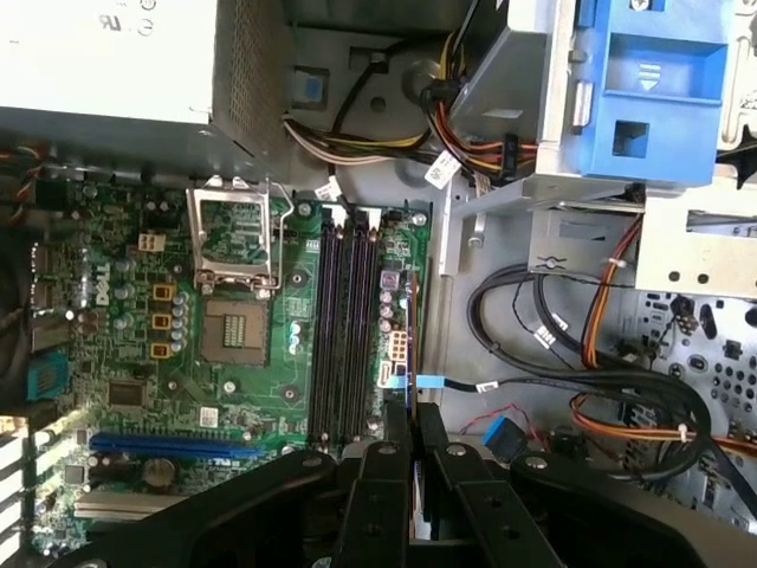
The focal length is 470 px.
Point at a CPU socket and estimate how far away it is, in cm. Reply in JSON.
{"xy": [234, 326], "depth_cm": 29.5}
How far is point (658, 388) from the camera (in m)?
0.263
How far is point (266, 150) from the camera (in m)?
0.233
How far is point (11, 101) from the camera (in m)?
0.145
